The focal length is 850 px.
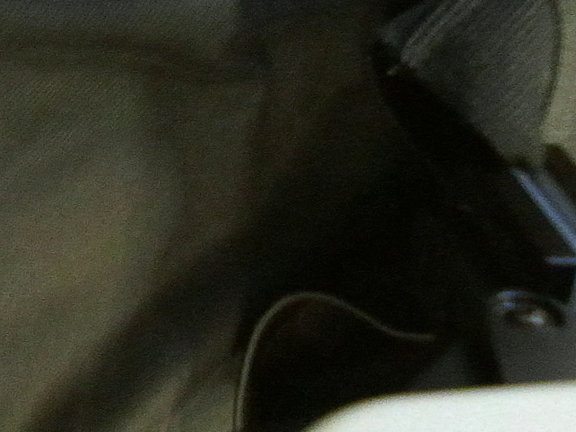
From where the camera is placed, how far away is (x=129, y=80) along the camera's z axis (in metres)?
0.177

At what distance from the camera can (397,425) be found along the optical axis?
77 mm

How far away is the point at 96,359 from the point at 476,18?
0.382ft

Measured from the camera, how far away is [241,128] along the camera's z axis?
0.193 metres

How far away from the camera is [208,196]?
0.198m

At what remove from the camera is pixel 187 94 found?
0.184 metres

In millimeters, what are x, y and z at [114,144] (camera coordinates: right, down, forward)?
(-38, -16, 182)

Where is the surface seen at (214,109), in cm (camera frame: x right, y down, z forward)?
(-1.6, -2.4, 18.8)

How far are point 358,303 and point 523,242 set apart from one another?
0.311 feet

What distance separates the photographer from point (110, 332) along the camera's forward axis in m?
0.204

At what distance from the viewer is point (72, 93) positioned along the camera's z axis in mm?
173

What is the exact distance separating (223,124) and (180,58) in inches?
0.76

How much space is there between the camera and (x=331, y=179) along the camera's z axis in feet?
0.682

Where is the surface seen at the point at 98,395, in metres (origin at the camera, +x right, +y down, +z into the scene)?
(-0.048, 0.045, 0.209)

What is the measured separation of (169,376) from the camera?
21.2 centimetres

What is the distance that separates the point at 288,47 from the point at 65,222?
63mm
